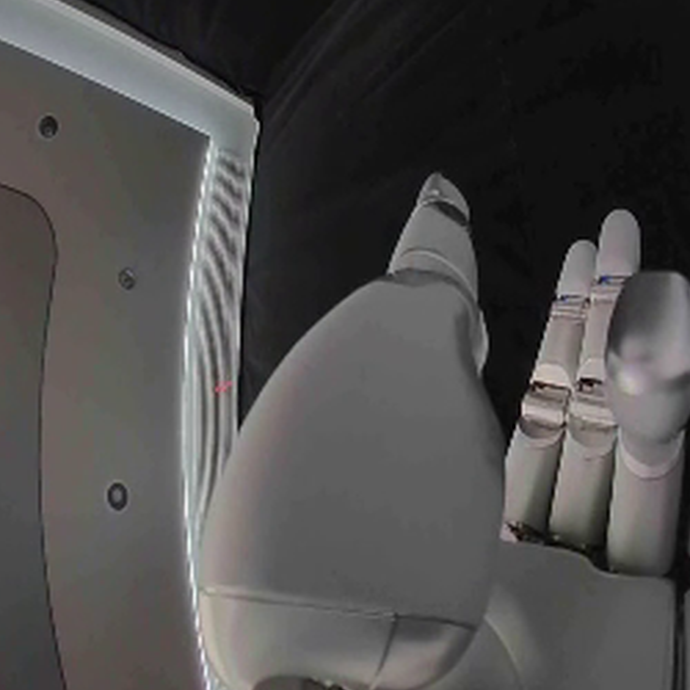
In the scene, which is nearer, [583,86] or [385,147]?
[583,86]

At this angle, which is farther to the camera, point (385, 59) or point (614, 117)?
point (385, 59)

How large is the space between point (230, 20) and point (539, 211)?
1428mm

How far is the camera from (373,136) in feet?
2.76

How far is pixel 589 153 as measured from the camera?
392 millimetres

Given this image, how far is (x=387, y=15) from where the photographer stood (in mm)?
879

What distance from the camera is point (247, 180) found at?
5.147ft

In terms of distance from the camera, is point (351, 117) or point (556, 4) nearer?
point (556, 4)

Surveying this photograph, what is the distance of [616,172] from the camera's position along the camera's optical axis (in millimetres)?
356

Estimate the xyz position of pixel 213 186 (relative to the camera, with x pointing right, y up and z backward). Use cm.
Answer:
(-56.6, 50.5, -148.6)

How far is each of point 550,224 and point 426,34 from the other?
54.1 cm

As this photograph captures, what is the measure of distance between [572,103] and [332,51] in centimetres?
95.0

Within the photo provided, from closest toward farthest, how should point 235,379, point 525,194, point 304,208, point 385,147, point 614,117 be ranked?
1. point 614,117
2. point 525,194
3. point 385,147
4. point 304,208
5. point 235,379

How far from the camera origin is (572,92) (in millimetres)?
416

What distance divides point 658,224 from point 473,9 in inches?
21.96

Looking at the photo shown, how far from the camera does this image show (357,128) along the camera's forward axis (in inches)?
35.88

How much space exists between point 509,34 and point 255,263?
42.49 inches

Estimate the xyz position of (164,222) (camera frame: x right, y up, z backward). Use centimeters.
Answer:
(-71.6, 35.6, -136.8)

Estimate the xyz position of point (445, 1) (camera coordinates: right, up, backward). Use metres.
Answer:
(0.185, 0.638, -0.689)

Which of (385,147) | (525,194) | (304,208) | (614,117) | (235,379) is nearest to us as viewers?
(614,117)

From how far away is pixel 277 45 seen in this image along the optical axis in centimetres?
141.0

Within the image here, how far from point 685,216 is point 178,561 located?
1.55 metres

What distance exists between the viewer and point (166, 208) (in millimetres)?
1381
